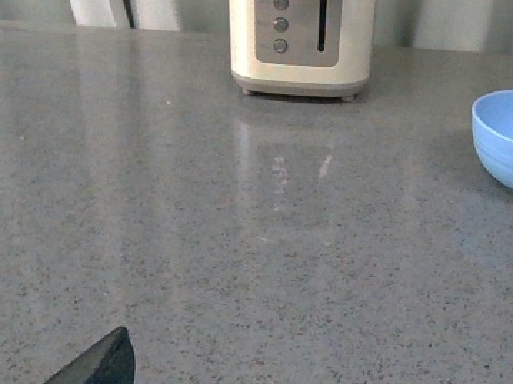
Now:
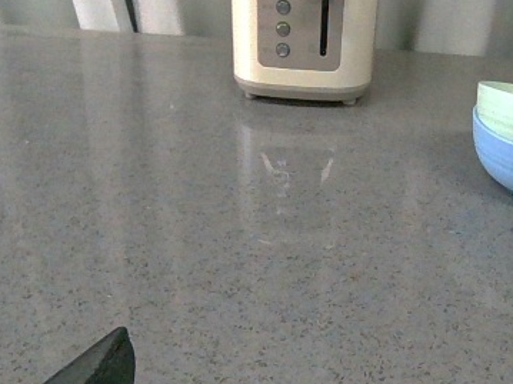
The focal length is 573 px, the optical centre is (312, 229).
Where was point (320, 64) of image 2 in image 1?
[318, 60]
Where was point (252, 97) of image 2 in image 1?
[249, 93]
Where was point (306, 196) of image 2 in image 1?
[304, 193]
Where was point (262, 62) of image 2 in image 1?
[259, 57]
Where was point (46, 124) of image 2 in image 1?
[42, 121]
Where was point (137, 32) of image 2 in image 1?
[134, 27]
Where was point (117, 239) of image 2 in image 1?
[114, 236]
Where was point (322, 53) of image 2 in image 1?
[320, 49]
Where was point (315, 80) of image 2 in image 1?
[313, 76]
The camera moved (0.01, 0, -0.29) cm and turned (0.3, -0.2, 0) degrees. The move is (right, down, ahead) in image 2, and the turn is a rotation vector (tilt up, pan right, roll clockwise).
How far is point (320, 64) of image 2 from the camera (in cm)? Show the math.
In image 1: (318, 60)
Lens distortion: small
With the camera's turn undone = (318, 60) rotated by (-0.3, 0.2, 0) degrees = (320, 63)
Disparity in y = 63 - 64 = -1 px, too small to triangulate
Estimated depth ≈ 57.0 cm
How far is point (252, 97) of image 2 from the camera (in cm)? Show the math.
In image 1: (249, 93)
Lens distortion: small
With the camera's turn undone = (249, 93) rotated by (-0.3, 0.2, 0) degrees = (251, 96)
Disparity in x = 251 - 252 = -1 px, too small to triangulate
Estimated depth ≈ 64.0 cm
